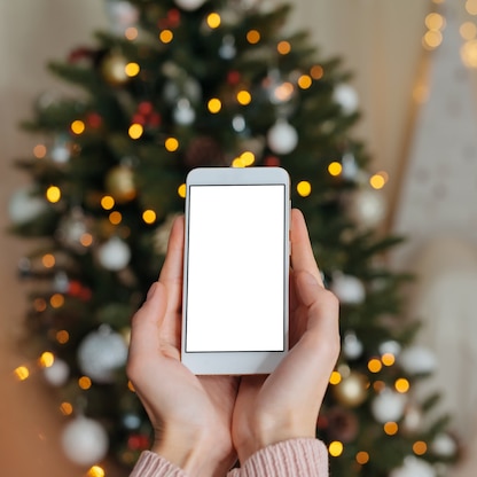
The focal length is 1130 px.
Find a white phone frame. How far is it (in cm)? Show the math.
Location: (235, 358)
Edges: (233, 374), (240, 167)
Apparent size = sqrt((240 - 233)^2 + (374 - 167)^2) = 207 px
True size ≈ 15.9 cm
Depth = focal length * true size / apparent size = 1130 * 15.9 / 207 = 86.8 cm
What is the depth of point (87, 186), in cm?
130.9
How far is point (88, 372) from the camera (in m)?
1.268
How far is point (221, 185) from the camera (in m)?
0.913
